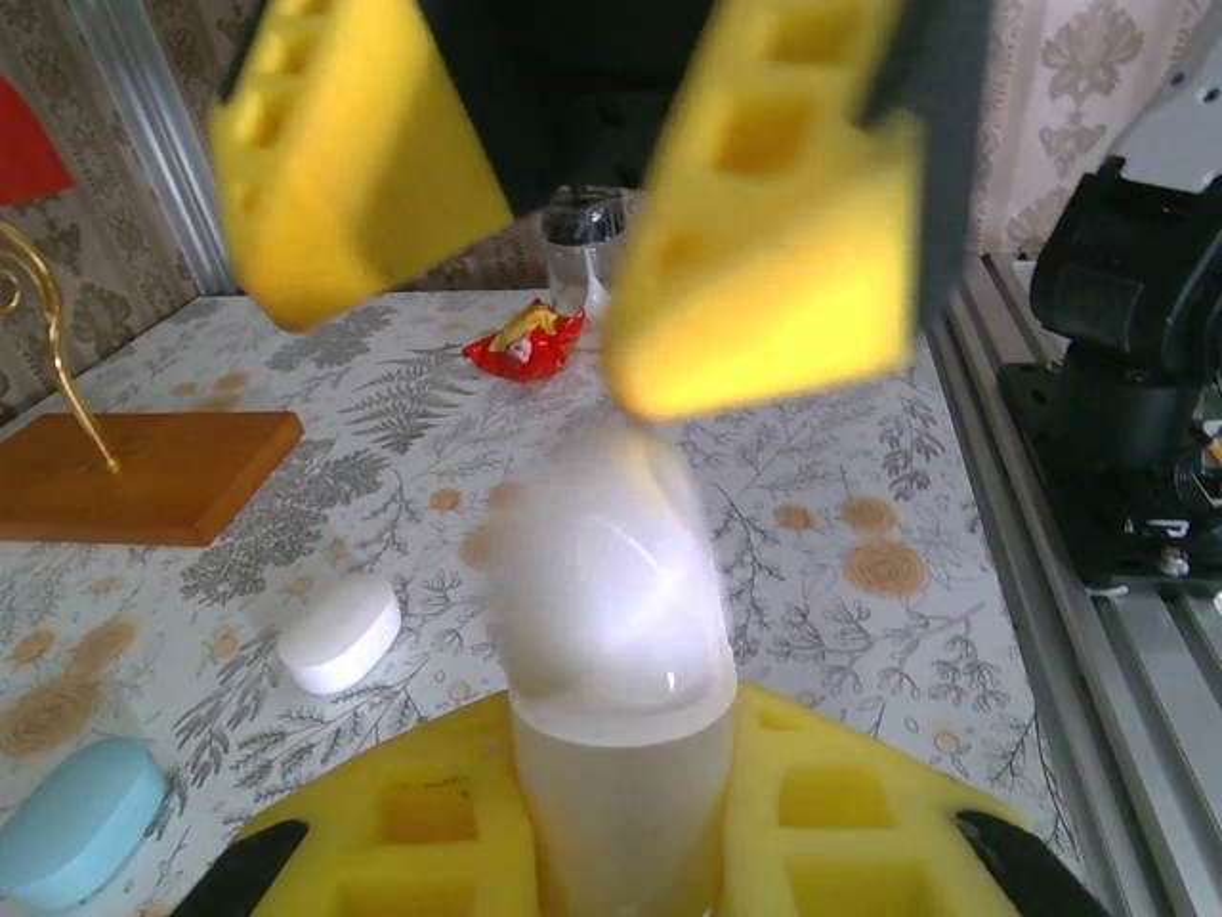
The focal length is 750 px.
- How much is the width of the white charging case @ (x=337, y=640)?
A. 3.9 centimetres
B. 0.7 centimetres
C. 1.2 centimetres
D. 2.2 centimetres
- A
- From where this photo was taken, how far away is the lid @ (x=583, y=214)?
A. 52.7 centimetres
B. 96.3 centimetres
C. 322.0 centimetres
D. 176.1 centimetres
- A
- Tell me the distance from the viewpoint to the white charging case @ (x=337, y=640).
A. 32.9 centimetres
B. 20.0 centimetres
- A
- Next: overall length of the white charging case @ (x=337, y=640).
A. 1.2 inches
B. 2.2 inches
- B
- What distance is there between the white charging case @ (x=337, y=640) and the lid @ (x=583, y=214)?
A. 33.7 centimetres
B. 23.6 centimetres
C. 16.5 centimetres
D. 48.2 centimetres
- A
